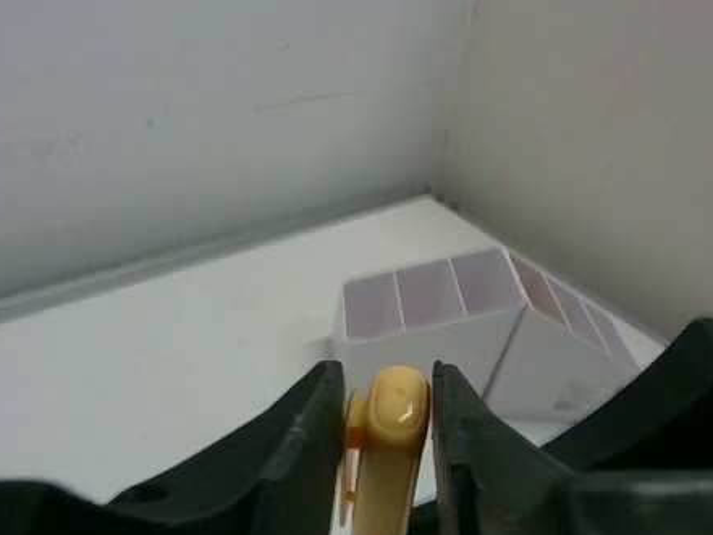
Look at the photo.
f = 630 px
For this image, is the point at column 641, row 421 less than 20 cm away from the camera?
yes

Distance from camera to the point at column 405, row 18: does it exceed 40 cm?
yes

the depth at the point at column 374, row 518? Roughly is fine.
It's about 14 cm away.

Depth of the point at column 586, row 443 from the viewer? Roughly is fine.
15 cm or so.

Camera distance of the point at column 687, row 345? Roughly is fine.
That's 15 cm.

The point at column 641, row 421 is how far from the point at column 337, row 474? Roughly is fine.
Straight line: 7 cm.

